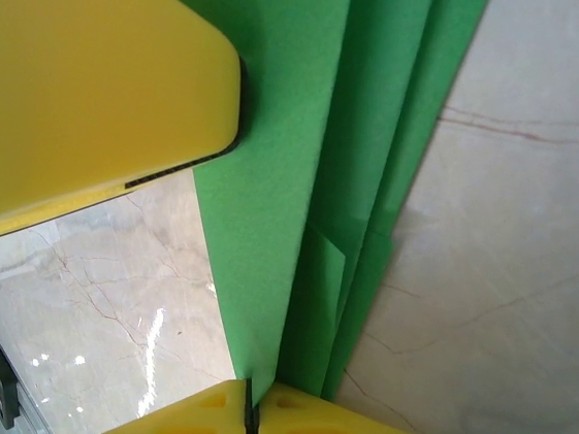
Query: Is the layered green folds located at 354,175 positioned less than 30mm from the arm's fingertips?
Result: no
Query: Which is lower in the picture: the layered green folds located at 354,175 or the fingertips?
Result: the fingertips
